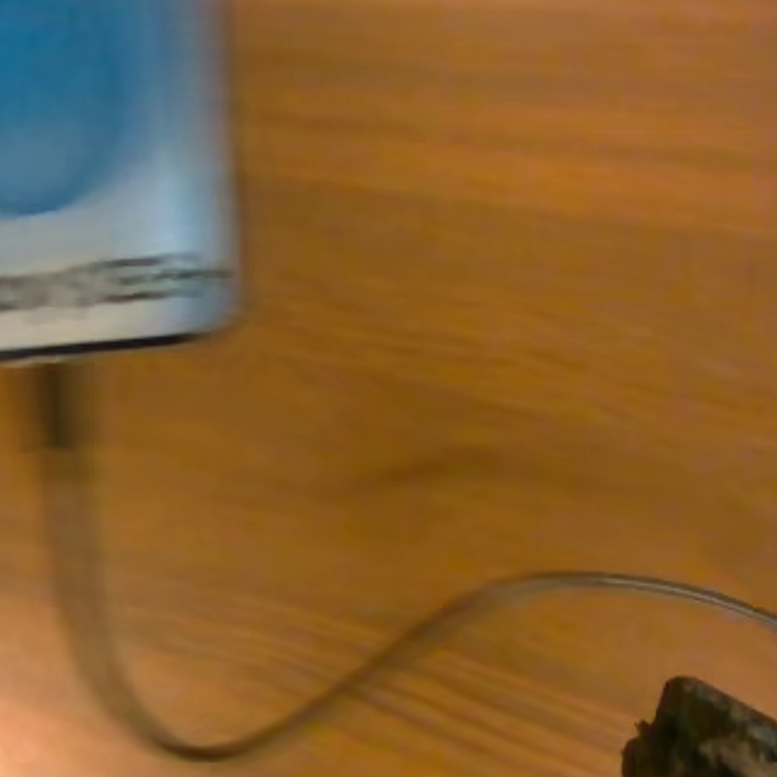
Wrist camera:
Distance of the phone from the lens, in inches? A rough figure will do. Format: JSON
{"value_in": 6}
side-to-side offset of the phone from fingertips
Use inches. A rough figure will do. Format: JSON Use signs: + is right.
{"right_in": -2}
